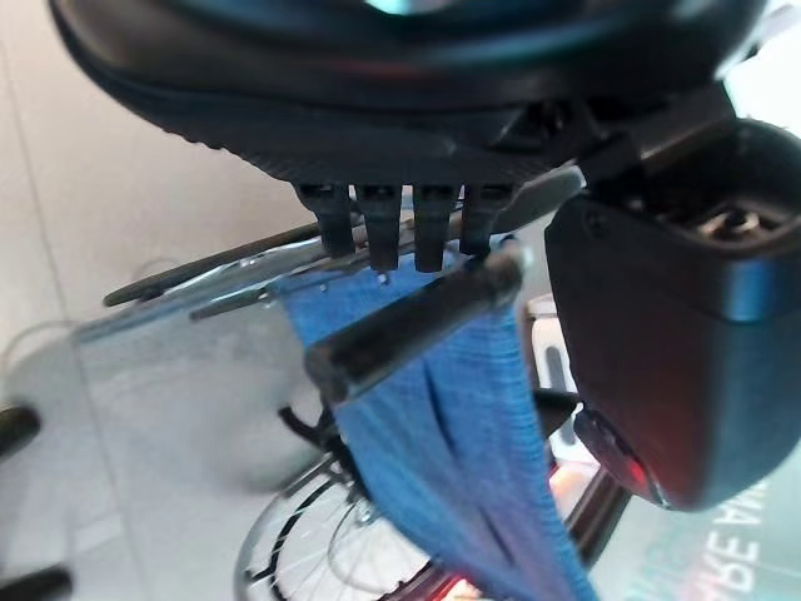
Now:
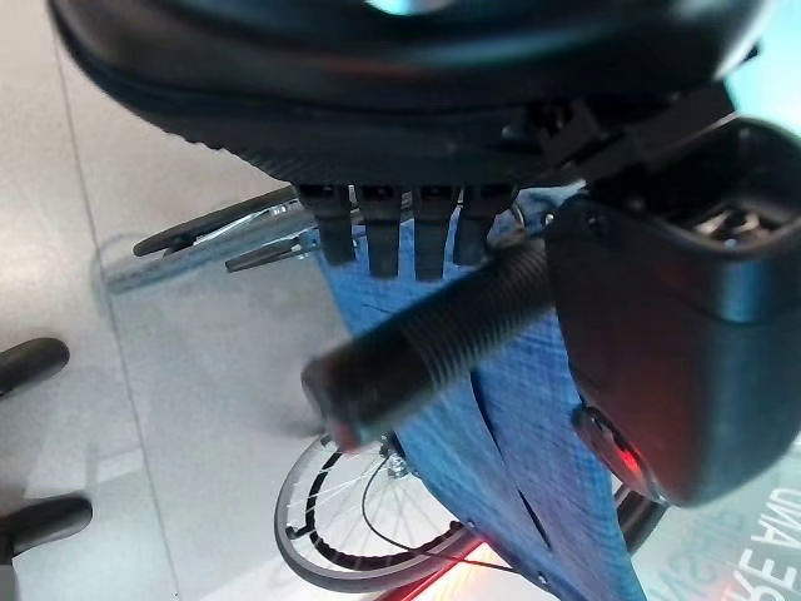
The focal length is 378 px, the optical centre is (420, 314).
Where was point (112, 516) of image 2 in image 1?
[95, 585]
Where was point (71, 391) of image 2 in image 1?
[45, 460]
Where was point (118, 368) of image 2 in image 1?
[91, 432]
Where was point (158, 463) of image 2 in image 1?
[138, 525]
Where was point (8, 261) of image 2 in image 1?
out of view
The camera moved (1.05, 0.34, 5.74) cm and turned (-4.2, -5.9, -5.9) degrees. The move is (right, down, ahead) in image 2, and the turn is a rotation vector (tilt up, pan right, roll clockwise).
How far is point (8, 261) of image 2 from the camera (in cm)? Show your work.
Match in image 1: out of view, so can't triangulate
Estimated depth ≈ 52.3 cm
